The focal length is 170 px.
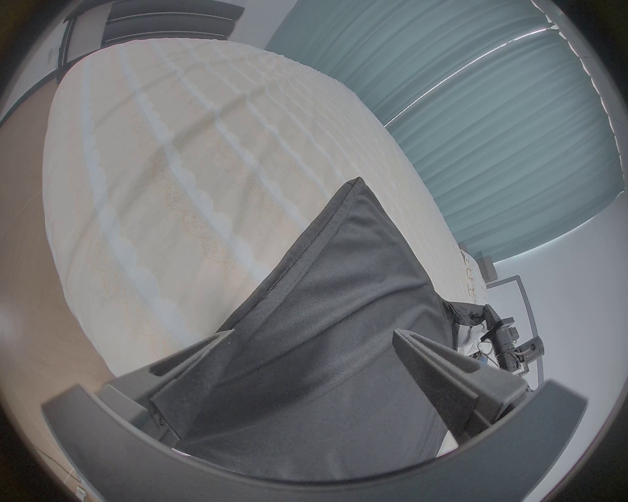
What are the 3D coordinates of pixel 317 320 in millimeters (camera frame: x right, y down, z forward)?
(3, 66, 155)

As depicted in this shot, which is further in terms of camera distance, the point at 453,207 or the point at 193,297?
the point at 453,207

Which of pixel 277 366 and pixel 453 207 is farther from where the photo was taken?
pixel 453 207

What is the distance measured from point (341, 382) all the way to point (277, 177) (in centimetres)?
24.2

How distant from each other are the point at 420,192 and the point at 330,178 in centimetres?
71.3

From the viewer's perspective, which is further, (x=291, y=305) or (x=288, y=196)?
(x=288, y=196)

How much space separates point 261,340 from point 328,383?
0.08 meters

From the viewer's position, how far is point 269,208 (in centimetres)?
17.3

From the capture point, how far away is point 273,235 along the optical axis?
165mm

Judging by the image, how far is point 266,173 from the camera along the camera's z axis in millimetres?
187

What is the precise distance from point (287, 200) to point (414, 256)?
29.1cm

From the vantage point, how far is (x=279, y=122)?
23.7 cm

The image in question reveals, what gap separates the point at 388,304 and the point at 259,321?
0.19m

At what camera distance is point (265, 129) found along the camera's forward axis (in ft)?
0.69

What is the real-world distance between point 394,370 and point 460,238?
1.81 m

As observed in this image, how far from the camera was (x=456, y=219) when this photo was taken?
4.269 ft

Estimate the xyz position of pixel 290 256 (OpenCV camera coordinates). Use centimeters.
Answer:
(-2.2, 0.5, 16.5)

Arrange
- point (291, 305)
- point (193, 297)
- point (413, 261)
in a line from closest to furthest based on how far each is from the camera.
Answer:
1. point (193, 297)
2. point (291, 305)
3. point (413, 261)

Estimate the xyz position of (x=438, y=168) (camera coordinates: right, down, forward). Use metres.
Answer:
(1.069, -0.708, 1.166)

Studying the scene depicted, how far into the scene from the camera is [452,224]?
134.8cm

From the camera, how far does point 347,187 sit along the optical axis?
0.915 ft

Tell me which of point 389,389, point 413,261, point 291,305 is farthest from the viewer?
point 413,261

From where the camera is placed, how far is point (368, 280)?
0.22 m
